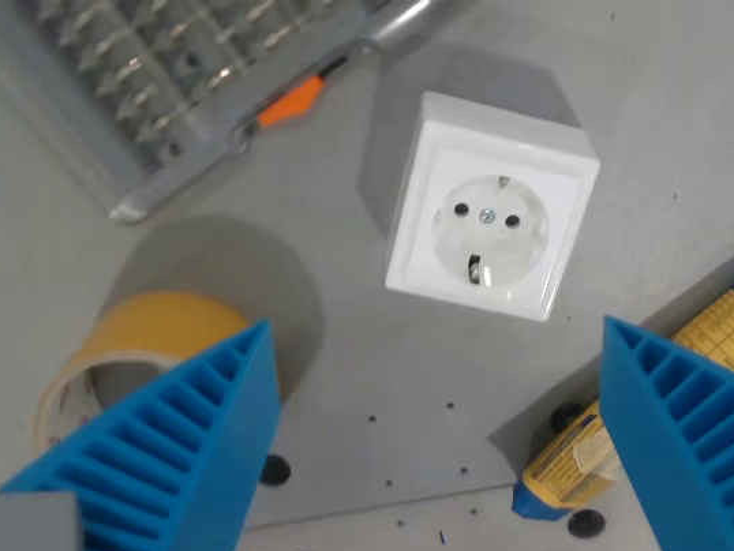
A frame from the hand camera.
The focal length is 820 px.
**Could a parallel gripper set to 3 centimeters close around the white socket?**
No

